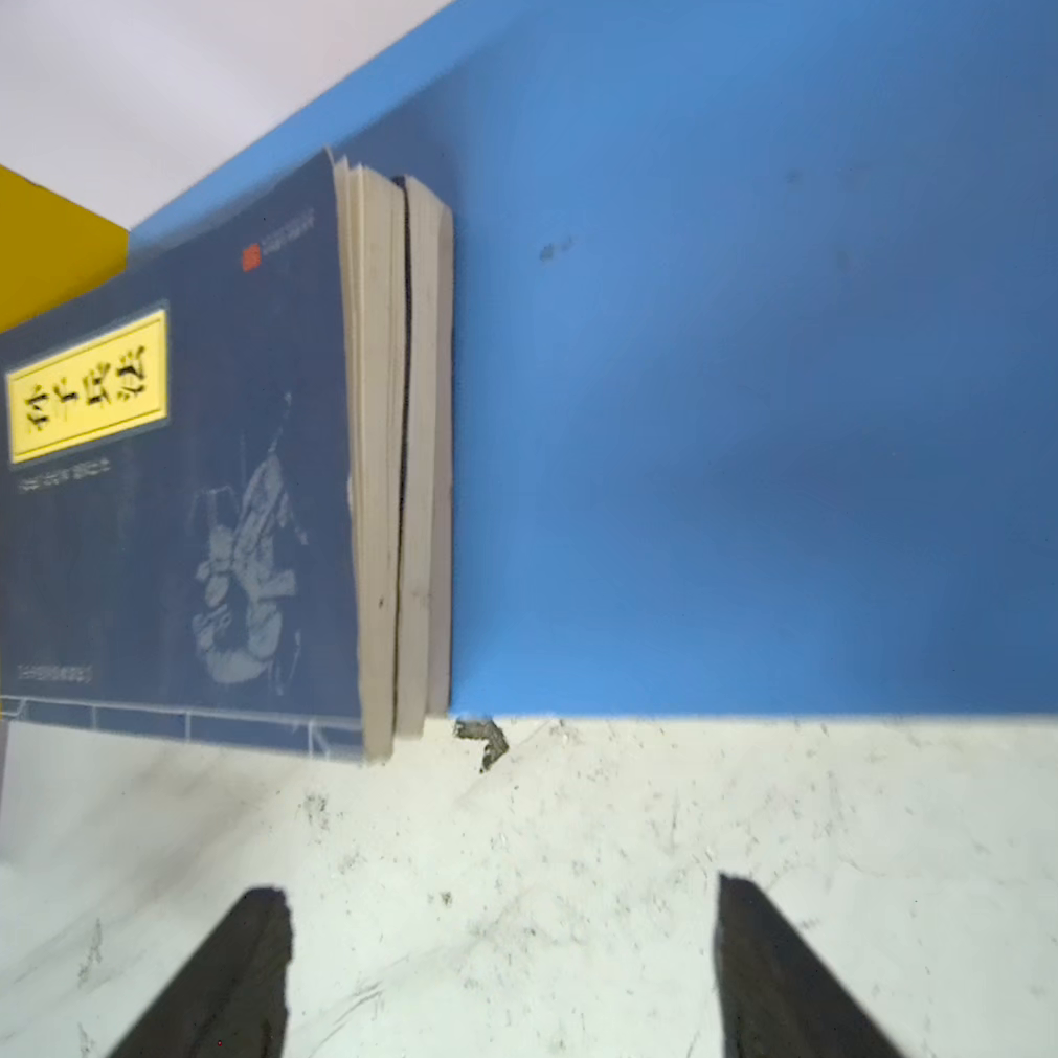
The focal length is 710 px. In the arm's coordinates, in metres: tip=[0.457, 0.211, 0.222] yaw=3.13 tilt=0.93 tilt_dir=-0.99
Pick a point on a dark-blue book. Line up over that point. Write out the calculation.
Dark-blue book: pixel (220, 411)
Where the gripper would land: (822, 789)
Error right in the picture ≈ -0.096 m
Error up in the picture ≈ 0.098 m
Picture right, in the arm's axes = (cos(yaw), sin(yaw)) = (cos(3.13), sin(3.13)) = (-1.000, 0.012)
Picture up, in the arm's axes = (-sin(yaw), cos(yaw)) = (-0.012, -1.000)
Move = error right × picture right + error up × picture up = -0.096 × (-1.000, 0.012) + 0.098 × (-0.012, -1.000) = (0.095, -0.099) m
New position = tip + move = (0.457, 0.211) + (0.095, -0.099) = (0.552, 0.112) m
Distance to move = √(0.095² + (-0.099)²) = 0.137 m
Lined up before the move (within 0.02 m)? 0.137 ≥ 0.02, so no
